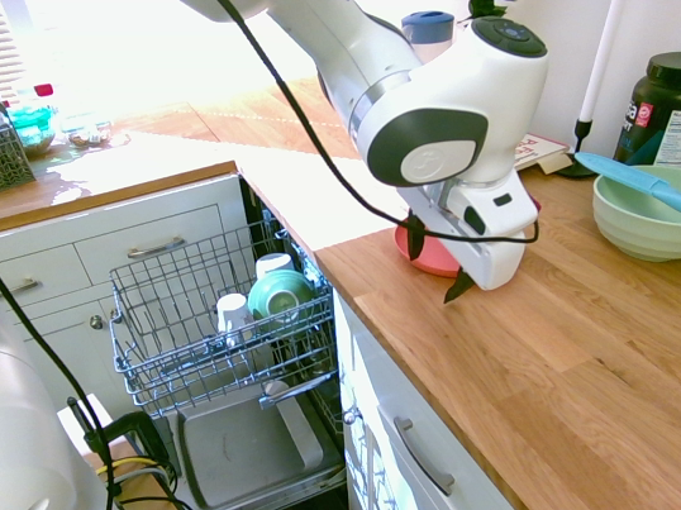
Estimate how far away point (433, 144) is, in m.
0.42
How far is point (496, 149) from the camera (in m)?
0.47
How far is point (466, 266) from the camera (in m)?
0.58
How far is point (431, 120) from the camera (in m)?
0.41
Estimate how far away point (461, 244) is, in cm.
57.5
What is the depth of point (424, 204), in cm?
61.4
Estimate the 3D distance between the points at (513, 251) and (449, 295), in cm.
14.3
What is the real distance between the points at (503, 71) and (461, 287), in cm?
28.2
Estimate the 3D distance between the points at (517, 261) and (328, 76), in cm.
28.0
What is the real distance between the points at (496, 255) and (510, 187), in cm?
7.1
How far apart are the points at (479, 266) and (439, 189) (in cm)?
10.2
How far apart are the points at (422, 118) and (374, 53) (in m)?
0.10
